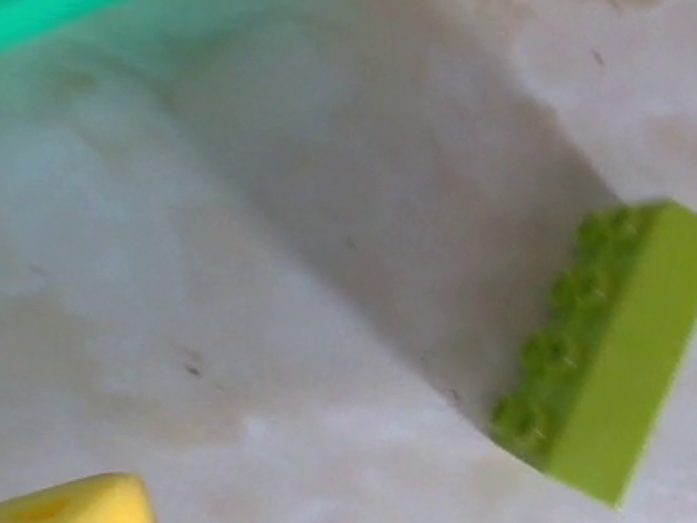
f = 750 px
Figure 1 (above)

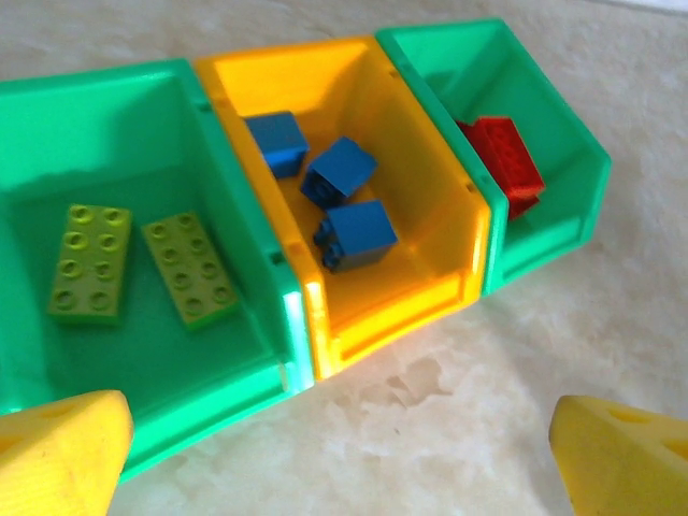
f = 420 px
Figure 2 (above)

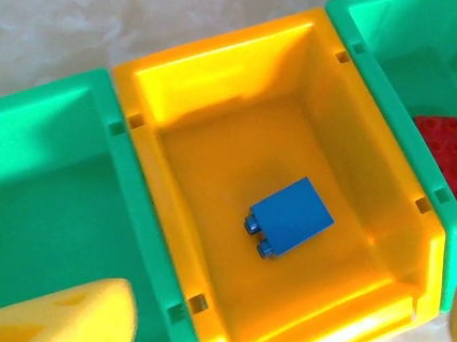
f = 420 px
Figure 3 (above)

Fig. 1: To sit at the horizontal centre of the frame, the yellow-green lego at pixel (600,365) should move left.
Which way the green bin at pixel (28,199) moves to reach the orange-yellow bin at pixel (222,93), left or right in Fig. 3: right.
